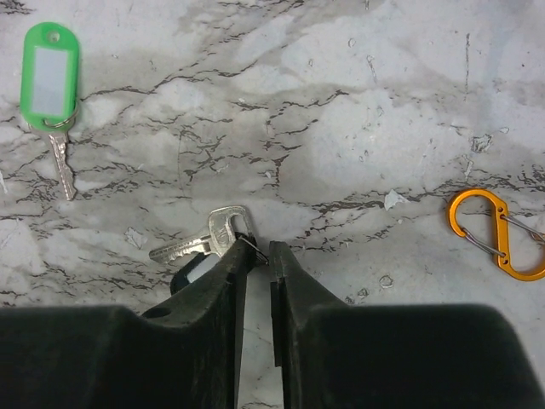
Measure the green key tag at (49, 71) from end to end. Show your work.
Real size ≈ 4.9 cm
Edge pixels: (48, 130), (51, 23)
Apparent size = √((51 − 48)² + (130 − 23)²) = 107 px
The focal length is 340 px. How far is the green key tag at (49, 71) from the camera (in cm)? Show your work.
Distance = focal length × real size ÷ apparent size = 340 × 4.9 ÷ 107 = 15.6 cm
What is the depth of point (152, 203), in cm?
16.0
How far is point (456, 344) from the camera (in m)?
0.032
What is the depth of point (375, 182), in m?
0.148
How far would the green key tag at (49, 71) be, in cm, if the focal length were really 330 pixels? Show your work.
Distance = focal length × real size ÷ apparent size = 330 × 4.9 ÷ 107 = 15.1 cm
